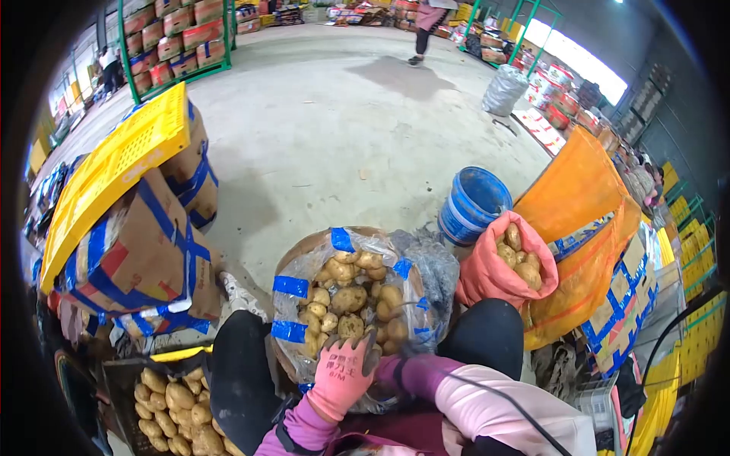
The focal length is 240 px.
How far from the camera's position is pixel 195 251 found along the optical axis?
0.548 m

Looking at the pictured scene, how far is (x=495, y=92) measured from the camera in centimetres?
172.5

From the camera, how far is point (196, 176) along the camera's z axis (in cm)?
61.1

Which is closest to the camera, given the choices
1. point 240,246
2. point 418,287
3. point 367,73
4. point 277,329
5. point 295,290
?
point 277,329

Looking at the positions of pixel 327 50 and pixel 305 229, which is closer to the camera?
pixel 305 229

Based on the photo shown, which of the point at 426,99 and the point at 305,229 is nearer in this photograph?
the point at 305,229

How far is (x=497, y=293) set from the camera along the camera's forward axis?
2.140ft

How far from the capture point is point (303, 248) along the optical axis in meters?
0.609

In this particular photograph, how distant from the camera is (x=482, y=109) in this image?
1893mm

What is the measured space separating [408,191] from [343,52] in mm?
2064

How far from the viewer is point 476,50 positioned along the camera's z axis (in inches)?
124.25

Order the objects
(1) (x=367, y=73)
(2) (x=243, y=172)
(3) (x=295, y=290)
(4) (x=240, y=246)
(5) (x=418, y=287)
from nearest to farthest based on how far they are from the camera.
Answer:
(3) (x=295, y=290), (5) (x=418, y=287), (4) (x=240, y=246), (2) (x=243, y=172), (1) (x=367, y=73)

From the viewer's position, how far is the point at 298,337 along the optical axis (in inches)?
18.87

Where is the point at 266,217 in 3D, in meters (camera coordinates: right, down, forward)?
(-0.460, -0.060, 0.906)

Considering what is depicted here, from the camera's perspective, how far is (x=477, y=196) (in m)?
0.996

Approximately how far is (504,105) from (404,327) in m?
2.226

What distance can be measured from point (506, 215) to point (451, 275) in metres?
0.279

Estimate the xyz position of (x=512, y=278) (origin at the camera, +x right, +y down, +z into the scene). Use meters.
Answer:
(0.381, 0.132, 0.568)

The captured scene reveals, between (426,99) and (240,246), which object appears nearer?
(240,246)

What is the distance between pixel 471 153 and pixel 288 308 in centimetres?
143.0

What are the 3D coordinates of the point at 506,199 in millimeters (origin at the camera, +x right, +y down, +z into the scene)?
(550, -137, 877)

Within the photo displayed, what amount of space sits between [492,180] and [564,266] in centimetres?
50.0

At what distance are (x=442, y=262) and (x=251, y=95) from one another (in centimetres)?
175.2
